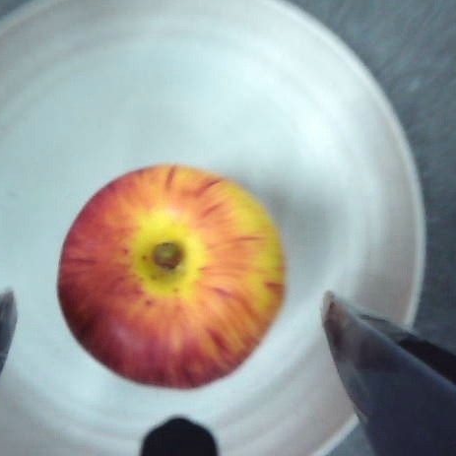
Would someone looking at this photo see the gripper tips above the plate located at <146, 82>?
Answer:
No
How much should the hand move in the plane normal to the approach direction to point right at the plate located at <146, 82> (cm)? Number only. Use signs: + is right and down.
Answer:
[-1.2, -5.7]
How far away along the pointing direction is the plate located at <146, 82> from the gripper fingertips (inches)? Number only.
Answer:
3.8
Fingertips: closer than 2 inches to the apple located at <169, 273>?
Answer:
Yes
